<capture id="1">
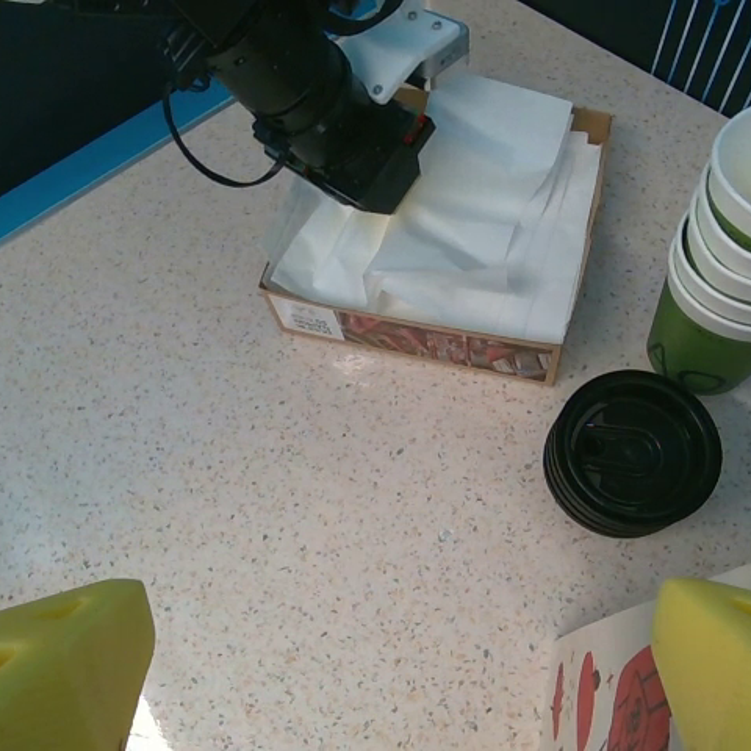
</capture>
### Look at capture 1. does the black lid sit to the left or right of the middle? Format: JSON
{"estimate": "right"}

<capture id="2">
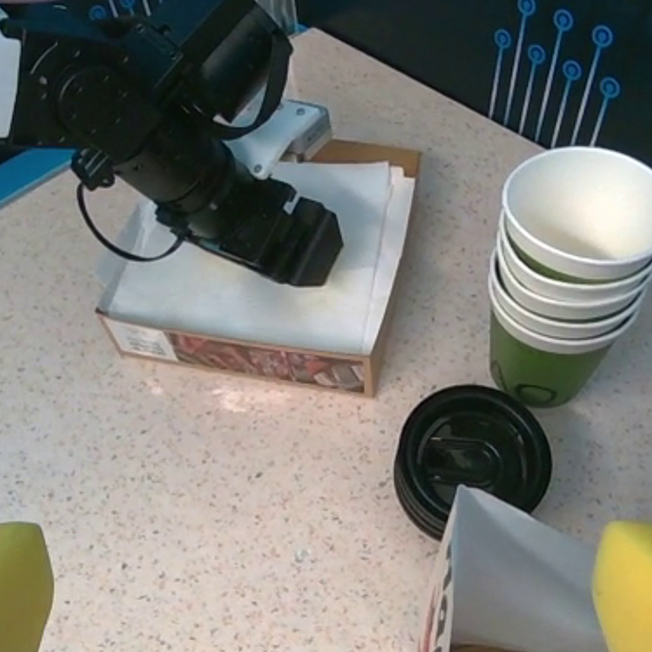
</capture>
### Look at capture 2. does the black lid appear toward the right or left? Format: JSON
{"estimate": "right"}

